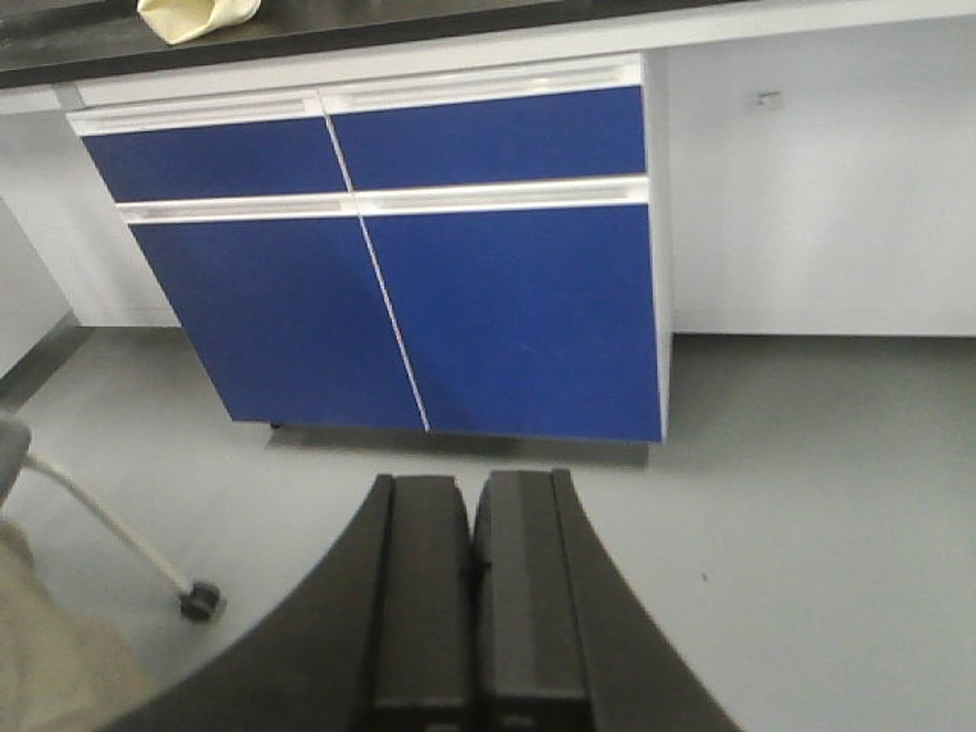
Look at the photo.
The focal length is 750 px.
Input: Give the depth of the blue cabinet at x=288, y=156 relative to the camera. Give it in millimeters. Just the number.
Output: 993
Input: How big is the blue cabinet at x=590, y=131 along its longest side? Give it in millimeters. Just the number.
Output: 376
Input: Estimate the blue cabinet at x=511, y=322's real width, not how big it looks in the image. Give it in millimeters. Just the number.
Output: 374
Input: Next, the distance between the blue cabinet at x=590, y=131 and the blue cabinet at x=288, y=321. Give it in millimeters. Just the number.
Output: 576
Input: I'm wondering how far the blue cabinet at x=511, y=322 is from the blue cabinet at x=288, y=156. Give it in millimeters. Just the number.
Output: 380
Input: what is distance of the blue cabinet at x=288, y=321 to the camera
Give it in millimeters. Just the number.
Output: 1192
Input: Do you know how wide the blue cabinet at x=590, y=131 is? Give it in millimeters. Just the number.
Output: 101
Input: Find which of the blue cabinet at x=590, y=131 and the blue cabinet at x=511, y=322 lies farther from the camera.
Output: blue cabinet at x=511, y=322
